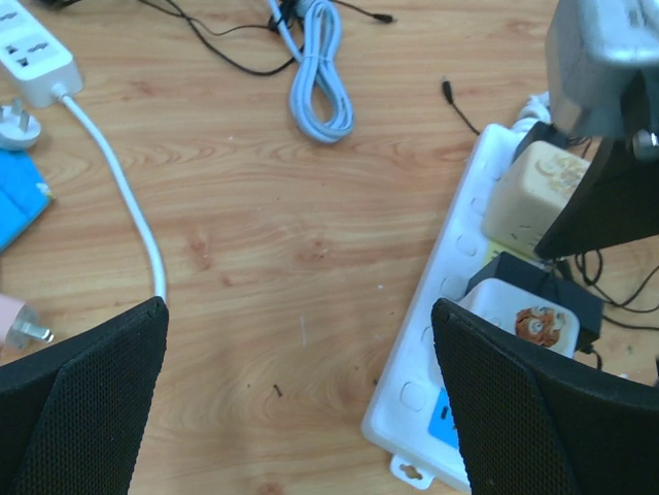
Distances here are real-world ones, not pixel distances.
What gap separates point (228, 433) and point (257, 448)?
0.068 feet

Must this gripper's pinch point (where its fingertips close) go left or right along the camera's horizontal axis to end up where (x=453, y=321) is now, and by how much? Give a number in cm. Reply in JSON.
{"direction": "right", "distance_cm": 4.7}

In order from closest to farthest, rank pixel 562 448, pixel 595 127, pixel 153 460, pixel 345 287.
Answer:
1. pixel 562 448
2. pixel 595 127
3. pixel 153 460
4. pixel 345 287

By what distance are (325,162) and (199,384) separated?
0.216 metres

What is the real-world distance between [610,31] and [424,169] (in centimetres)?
32.8

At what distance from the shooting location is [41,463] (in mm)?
76

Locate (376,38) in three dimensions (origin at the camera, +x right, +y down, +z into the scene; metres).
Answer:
(0.051, -0.232, 0.500)

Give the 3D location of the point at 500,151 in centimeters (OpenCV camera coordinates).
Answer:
(15.0, -8.4, 40.1)

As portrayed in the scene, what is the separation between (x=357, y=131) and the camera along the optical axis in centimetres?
42.4

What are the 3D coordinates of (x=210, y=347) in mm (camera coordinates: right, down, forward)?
(-81, 67, 296)

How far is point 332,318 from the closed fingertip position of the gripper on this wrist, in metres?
0.180

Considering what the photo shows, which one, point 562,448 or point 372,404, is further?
point 372,404

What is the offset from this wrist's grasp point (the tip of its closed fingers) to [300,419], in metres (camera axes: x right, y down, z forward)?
(-0.008, 0.091, 0.136)

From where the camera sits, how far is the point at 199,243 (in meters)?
0.333

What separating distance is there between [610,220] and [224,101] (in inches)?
12.77

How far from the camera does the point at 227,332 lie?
0.996ft

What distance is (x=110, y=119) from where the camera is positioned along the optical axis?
14.77 inches

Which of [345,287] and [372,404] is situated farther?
[345,287]

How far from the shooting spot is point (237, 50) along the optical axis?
0.449 metres

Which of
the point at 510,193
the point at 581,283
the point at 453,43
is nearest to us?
the point at 510,193

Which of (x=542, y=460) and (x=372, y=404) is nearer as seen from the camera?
(x=542, y=460)

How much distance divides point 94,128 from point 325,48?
9.36 inches

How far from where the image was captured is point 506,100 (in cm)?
48.7

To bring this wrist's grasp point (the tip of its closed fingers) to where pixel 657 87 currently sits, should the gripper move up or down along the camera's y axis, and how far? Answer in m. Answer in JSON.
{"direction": "up", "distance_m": 0.051}

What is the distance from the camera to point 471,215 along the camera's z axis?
359 mm

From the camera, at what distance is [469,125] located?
45.3cm

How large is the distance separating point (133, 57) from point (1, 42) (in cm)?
10.7
